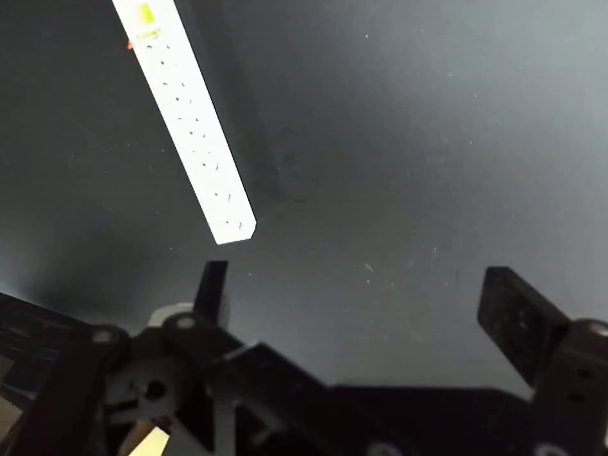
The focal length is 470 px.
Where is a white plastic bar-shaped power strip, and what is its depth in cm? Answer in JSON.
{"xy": [148, 14], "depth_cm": 49.4}
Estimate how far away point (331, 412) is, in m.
0.077
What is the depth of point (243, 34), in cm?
52.1
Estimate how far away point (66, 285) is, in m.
0.767
